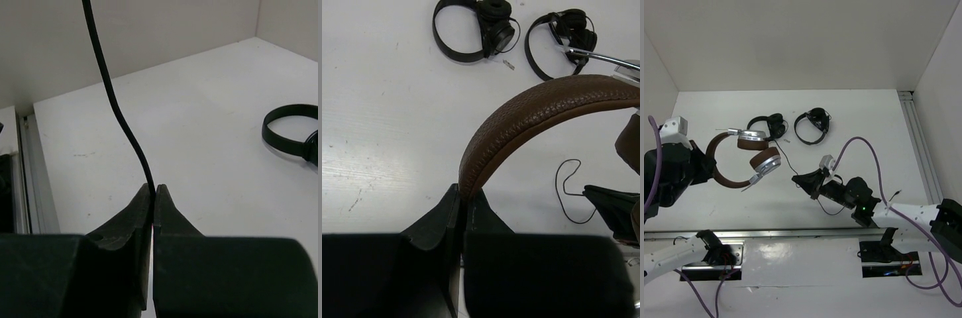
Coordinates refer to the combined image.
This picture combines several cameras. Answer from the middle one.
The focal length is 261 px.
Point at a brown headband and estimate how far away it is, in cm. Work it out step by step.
Position in the image: (544, 106)
Edge pixels: (459, 165), (617, 79)
Apparent size = sqrt((617 - 459)^2 + (165 - 79)^2) = 180 px
Physical size: about 7.1 cm
Distance from the camera = focal length * physical size / apparent size = 261 * 7.1 / 180 = 10.3 cm
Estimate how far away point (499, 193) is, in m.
0.526
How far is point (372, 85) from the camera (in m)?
0.479
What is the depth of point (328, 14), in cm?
47.3
